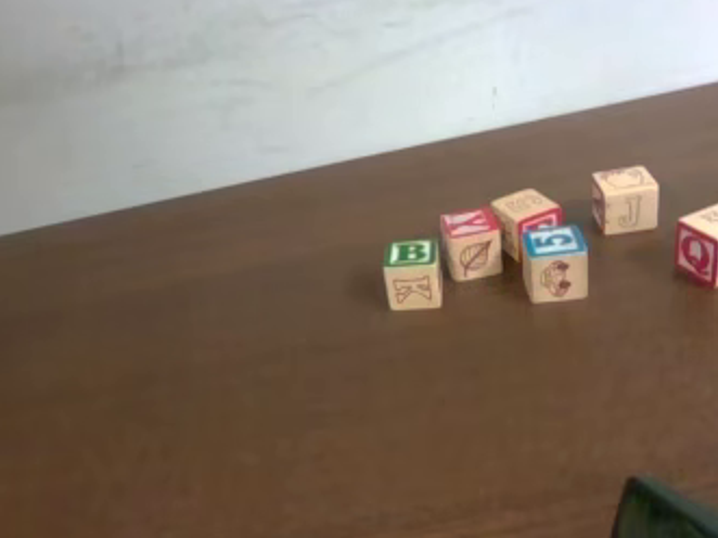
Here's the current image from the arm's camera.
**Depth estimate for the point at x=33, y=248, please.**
591 millimeters, roughly.

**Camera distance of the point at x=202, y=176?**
619 millimeters from the camera.

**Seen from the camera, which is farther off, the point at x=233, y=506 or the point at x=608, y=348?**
It's the point at x=608, y=348.

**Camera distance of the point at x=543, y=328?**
It's 388 millimeters away.

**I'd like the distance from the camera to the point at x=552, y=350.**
I'd say 372 millimeters.

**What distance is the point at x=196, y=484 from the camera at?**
Approximately 330 millimeters.

